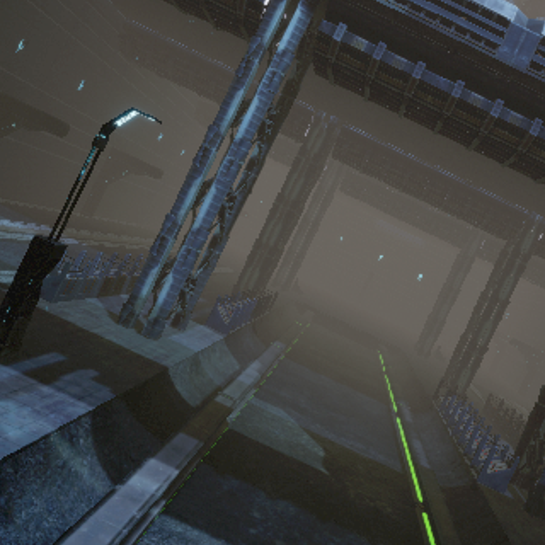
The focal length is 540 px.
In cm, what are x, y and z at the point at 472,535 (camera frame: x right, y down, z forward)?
(556, 728, 1443)

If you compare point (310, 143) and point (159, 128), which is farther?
point (159, 128)

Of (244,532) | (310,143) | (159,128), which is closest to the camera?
(244,532)

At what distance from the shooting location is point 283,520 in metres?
12.3

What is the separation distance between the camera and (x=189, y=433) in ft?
42.6

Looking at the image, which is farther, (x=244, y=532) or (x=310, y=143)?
(x=310, y=143)

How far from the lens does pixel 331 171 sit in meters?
46.4

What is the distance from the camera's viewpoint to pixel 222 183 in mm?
17105

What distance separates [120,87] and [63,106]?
5.11 m

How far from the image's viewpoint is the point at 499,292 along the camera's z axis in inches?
1180

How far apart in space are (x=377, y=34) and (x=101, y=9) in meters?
20.0

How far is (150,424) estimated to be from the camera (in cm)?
1372

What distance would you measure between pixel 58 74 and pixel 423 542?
93.2 feet

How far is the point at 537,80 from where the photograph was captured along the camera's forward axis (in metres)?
15.0

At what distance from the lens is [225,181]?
1712cm

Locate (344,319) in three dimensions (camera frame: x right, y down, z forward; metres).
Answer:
(6.66, 4.13, 48.01)

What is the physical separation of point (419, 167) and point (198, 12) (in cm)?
1605

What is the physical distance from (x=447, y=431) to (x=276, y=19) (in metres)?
17.3

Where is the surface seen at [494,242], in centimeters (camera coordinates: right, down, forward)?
(1909, -257, 4400)

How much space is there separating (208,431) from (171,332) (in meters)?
6.32

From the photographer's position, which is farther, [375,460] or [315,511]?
[375,460]

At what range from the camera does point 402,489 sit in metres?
16.9

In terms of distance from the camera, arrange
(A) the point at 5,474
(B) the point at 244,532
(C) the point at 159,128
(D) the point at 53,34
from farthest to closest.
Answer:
(C) the point at 159,128 > (D) the point at 53,34 > (B) the point at 244,532 > (A) the point at 5,474
